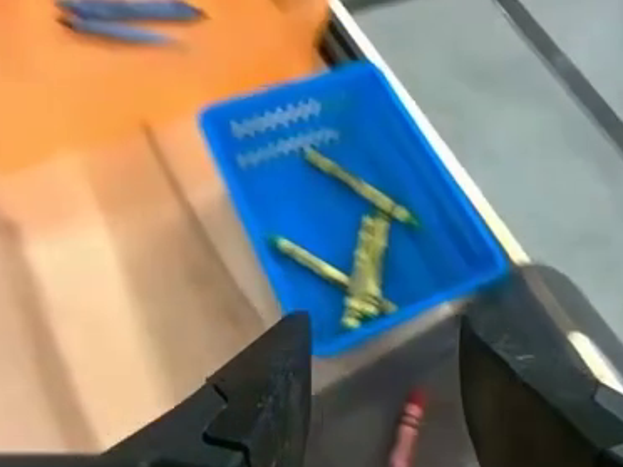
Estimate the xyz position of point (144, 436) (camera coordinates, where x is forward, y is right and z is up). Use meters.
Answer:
(0.062, -0.019, -0.023)

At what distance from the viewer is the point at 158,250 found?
32.6 cm

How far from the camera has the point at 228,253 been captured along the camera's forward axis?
32.7cm

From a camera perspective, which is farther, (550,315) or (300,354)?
(550,315)

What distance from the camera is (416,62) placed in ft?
5.152

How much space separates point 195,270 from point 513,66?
4.994ft

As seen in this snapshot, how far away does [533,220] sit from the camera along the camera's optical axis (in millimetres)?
1336

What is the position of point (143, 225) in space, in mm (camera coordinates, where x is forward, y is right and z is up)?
(333, -100, 5)

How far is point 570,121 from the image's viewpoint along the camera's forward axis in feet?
4.931

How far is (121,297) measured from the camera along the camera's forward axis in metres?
0.311

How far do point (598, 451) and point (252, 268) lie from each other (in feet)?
0.900

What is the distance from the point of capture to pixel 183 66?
0.337 m

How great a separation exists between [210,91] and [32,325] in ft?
0.587

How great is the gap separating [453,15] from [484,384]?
178.1cm

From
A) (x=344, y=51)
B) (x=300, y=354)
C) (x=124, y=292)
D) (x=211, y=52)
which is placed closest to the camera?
(x=300, y=354)

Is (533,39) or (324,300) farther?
(533,39)

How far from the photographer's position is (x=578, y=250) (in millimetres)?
1301

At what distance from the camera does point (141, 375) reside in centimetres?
29.1

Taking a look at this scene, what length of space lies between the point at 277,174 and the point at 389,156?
72 millimetres

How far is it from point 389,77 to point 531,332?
0.611 ft

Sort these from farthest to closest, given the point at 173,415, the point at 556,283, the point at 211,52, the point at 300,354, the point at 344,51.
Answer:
the point at 344,51 → the point at 211,52 → the point at 556,283 → the point at 300,354 → the point at 173,415

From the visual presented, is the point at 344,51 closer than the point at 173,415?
No

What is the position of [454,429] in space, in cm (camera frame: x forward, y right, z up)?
(28.5, 7.7, -10.5)
